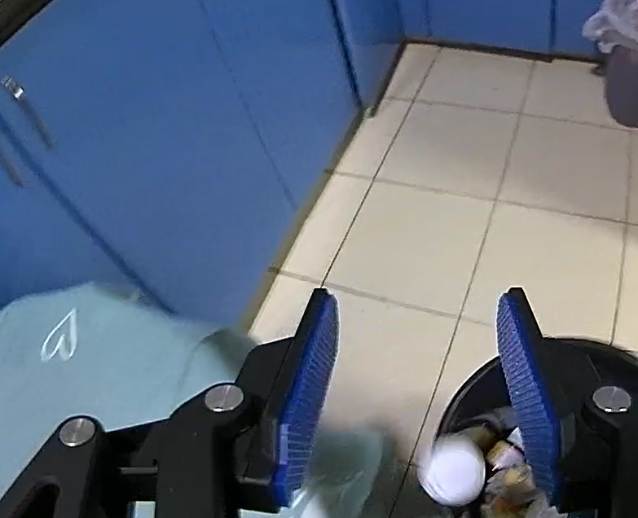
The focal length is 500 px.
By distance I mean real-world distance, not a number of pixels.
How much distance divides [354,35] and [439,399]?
0.862 meters

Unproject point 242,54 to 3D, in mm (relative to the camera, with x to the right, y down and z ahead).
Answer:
(-147, -356, 839)

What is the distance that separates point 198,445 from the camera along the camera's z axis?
0.074 metres

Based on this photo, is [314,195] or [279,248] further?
[314,195]

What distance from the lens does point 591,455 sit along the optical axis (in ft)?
0.213

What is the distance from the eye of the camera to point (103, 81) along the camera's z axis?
1.980 feet

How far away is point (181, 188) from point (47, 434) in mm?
522

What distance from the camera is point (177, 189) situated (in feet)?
2.603

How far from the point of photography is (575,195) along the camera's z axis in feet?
3.327

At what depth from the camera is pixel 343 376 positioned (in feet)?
3.117

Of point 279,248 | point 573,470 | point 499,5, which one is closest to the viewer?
point 573,470

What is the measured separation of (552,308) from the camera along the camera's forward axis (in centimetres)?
89.4

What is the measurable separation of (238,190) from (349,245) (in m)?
0.299

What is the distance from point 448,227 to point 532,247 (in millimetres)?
189

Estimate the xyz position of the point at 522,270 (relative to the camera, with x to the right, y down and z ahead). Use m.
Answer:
(0.408, 0.030, 0.960)

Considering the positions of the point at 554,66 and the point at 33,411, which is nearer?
the point at 33,411

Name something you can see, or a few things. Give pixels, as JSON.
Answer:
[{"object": "white cup", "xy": [455, 470]}]

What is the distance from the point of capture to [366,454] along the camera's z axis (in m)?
0.434
